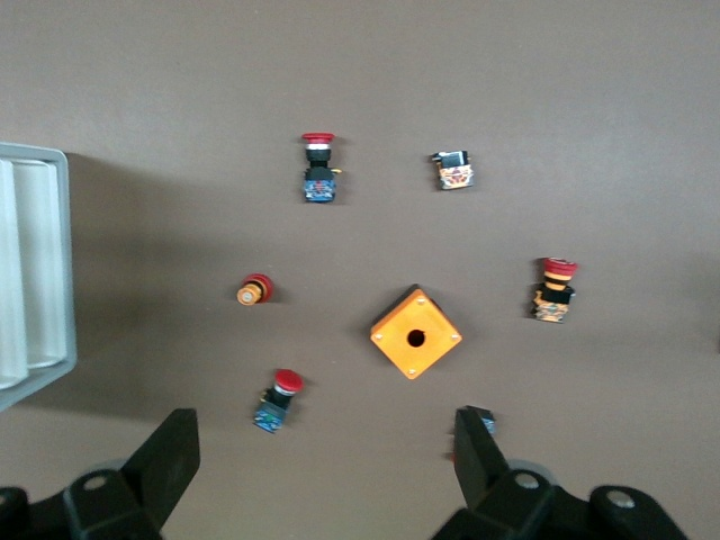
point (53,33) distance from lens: 20 inches
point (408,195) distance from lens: 21 inches
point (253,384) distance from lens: 23 inches
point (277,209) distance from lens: 21 inches
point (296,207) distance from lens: 21 inches
